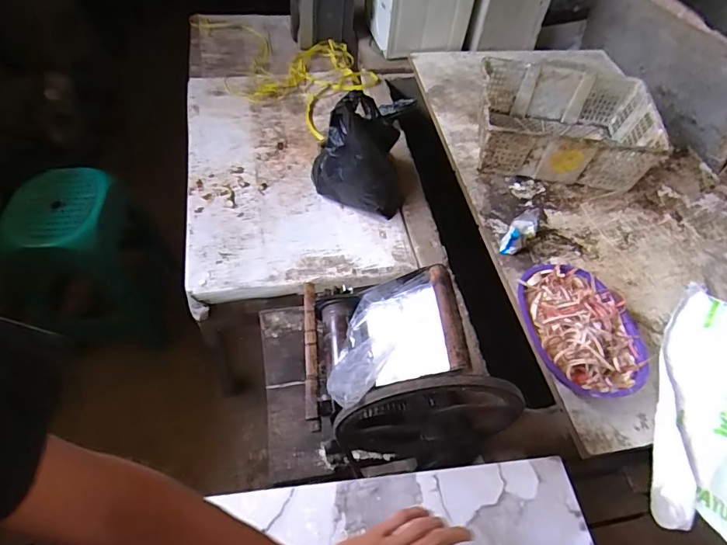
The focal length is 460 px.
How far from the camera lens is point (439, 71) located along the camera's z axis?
1.565 metres

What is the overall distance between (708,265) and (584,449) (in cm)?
62.4

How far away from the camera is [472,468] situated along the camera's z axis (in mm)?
612

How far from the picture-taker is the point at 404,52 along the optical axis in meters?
1.639

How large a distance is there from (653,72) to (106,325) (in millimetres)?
1943

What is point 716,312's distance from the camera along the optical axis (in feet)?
2.880

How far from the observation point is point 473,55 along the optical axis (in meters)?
1.675

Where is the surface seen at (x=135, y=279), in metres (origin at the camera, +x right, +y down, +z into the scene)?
(-0.862, 0.025, 1.757)

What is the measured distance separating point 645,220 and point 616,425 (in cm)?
62.3

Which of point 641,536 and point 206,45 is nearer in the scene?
point 641,536

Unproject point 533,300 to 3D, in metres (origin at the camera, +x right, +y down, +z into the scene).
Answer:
(0.357, 0.058, 0.972)

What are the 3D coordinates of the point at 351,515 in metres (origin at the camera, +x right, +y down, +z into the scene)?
(-0.015, 0.296, 0.565)

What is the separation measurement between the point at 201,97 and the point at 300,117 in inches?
12.63

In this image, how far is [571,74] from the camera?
4.484 ft

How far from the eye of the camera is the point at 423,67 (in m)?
1.574

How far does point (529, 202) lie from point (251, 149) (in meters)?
0.792

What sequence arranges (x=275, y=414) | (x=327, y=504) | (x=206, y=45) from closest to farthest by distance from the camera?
(x=327, y=504)
(x=275, y=414)
(x=206, y=45)

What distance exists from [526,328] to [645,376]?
226 mm

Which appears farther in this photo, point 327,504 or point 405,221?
point 405,221

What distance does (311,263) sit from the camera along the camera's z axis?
3.640ft

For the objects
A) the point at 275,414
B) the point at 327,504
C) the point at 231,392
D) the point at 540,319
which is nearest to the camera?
the point at 327,504

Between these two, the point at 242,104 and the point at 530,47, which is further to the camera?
the point at 530,47

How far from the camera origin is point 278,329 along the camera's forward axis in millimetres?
979
